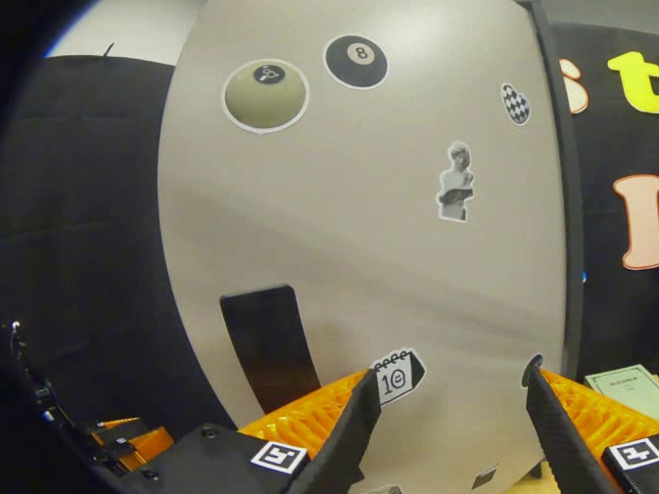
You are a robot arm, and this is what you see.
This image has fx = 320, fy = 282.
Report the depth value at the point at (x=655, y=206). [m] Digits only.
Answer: 0.486
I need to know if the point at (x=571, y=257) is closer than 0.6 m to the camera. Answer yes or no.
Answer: Yes.
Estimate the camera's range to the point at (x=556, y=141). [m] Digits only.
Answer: 0.247
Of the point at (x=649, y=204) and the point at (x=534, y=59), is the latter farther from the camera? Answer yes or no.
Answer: No.
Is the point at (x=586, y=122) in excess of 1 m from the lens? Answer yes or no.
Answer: No.
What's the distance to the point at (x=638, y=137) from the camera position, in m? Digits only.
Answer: 0.495
